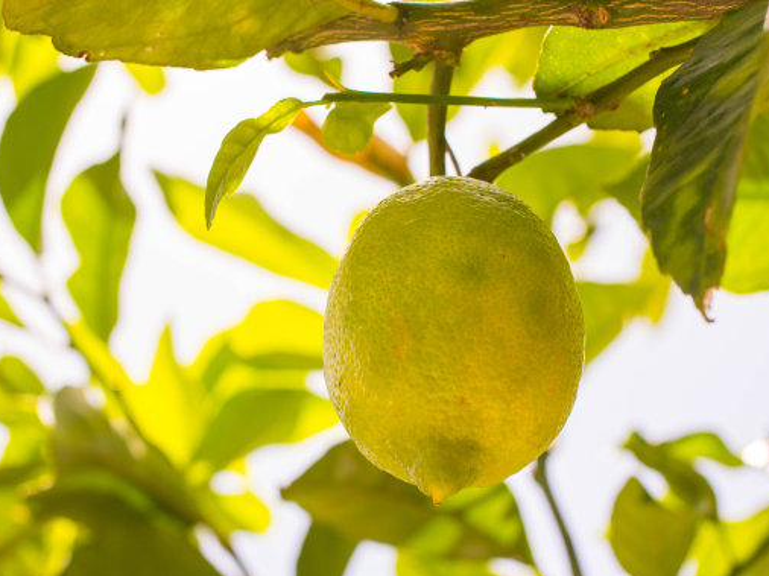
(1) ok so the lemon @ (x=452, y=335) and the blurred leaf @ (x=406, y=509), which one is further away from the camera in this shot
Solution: the blurred leaf
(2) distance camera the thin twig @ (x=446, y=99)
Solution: 13 inches
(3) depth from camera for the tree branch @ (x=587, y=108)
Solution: 13 inches
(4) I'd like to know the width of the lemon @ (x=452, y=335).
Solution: 3 inches
